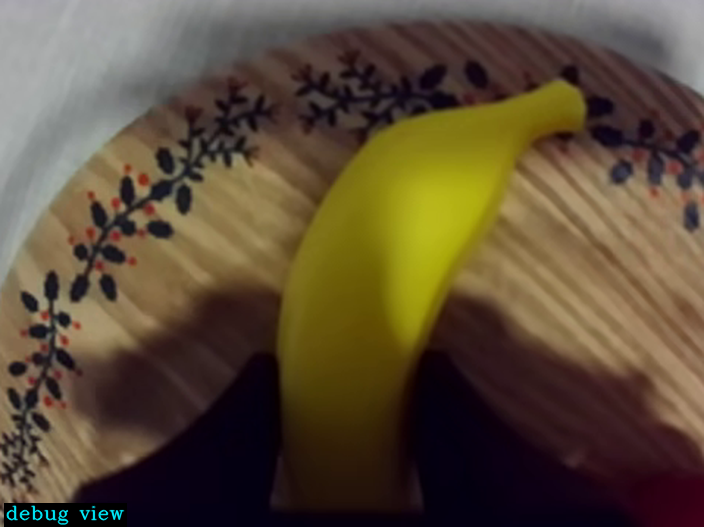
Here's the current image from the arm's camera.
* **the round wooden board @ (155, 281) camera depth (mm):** 147
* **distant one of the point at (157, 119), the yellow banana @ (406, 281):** point at (157, 119)
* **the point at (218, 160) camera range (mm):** 141
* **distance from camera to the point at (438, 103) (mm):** 132
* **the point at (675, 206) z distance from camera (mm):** 126
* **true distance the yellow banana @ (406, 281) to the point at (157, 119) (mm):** 78
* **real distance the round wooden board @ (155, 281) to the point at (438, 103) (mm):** 86
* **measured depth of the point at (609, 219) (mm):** 130
